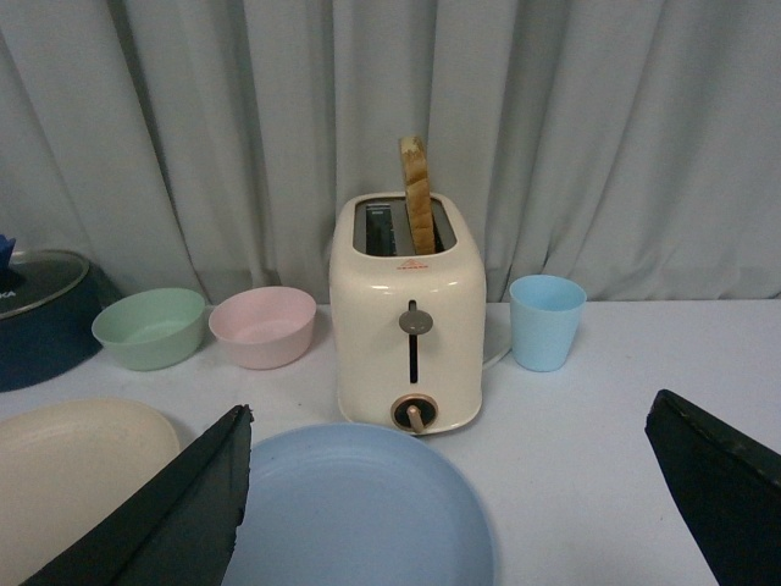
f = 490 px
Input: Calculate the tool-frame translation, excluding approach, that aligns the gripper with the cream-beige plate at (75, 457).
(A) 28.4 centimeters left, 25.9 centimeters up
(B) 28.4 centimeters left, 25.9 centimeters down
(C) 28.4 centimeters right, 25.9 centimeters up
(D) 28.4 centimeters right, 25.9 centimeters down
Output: (B) 28.4 centimeters left, 25.9 centimeters down
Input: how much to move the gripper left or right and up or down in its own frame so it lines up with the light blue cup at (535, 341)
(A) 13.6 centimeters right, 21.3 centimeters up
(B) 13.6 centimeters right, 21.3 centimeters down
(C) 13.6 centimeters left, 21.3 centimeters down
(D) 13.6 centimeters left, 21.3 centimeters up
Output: (B) 13.6 centimeters right, 21.3 centimeters down
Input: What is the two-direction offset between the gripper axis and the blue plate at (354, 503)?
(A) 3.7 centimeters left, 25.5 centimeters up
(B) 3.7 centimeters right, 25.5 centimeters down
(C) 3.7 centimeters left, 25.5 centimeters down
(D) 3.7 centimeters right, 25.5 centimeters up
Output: (C) 3.7 centimeters left, 25.5 centimeters down
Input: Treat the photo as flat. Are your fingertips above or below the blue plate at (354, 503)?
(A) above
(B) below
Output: (A) above
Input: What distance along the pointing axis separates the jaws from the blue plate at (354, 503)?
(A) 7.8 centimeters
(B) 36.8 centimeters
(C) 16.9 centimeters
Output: (C) 16.9 centimeters
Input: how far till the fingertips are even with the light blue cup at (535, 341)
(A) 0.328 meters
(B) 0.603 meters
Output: (A) 0.328 meters
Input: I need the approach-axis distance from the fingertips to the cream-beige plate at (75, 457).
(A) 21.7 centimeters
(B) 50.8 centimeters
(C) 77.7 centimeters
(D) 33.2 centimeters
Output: (A) 21.7 centimeters
